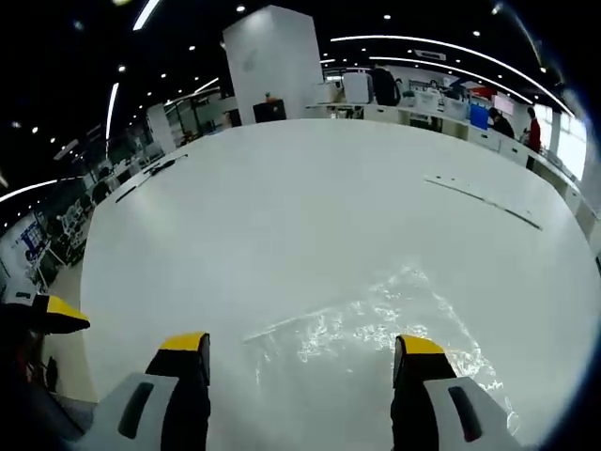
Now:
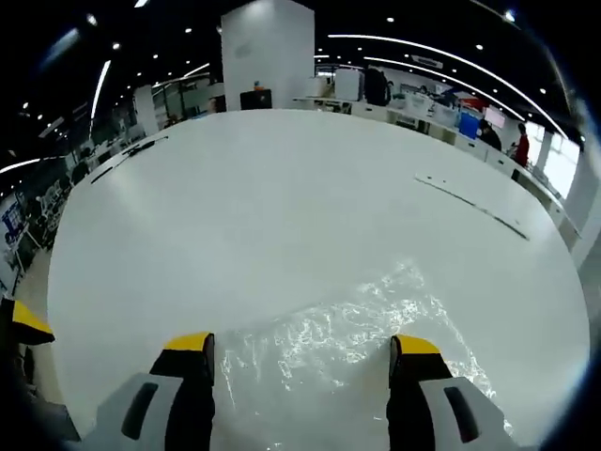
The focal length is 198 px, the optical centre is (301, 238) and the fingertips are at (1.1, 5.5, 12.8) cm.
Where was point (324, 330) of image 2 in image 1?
[334, 331]
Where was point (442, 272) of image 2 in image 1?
[448, 270]
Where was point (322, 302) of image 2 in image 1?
[331, 304]
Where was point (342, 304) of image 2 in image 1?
[350, 306]
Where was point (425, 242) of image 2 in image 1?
[432, 243]
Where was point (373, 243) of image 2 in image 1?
[381, 248]
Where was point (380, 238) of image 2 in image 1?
[388, 242]
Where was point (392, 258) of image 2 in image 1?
[398, 261]
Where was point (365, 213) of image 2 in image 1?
[375, 220]
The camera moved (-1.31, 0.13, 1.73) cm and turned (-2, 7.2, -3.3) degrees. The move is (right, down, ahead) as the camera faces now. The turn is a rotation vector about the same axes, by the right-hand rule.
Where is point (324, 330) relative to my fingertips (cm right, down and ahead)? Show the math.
Same point in image 1: (334, 331)
Lens distortion: small
With the camera's turn undone = (334, 331) rotated by (2, -7.2, 3.3) degrees = (303, 323)
Shift in x = 303 - 324 = -21 px
Pixels from centre = 303 - 301 = 2 px
Depth = (focal length · move right - pixels from centre · move ahead) / shift = (198 · (-1.31) - 2 · 1.73) / (-21) = (-259.38 - 3.46) / (-21) = -262.84 / (-21) = 12.5 cm
Right of the camera ≈ 1.6 cm
Down from the camera ≈ 6.3 cm
From the fingertips = (right, down, depth) - fingertips = (1.6, 6.3, 12.5) - (1.1, 5.5, 12.8) = (0.5, 0.8, -0.3) cm
Would closing now pinch that exact spot? yes
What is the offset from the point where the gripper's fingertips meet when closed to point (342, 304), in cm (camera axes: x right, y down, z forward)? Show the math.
Same point in image 1: (350, 306)
Lens distortion: small
With the camera's turn undone = (350, 306) rotated by (2, -7.2, 3.3) degrees = (320, 299)
Shift in x = 320 - 342 = -22 px
Pixels from centre = 320 - 301 = 19 px
Depth = (focal length · move right - pixels from centre · move ahead) / shift = (198 · (-1.31) - 19 · 1.73) / (-22) = (-259.38 - 32.87) / (-22) = -292.25 / (-22) = 13.3 cm
Right of the camera ≈ 2.9 cm
Down from the camera ≈ 4.7 cm
From the fingertips = (right, down, depth) - fingertips = (2.9, 4.7, 13.3) - (1.1, 5.5, 12.8) = (1.8, -0.8, 0.5) cm
Would closing now pinch that exact spot? maybe
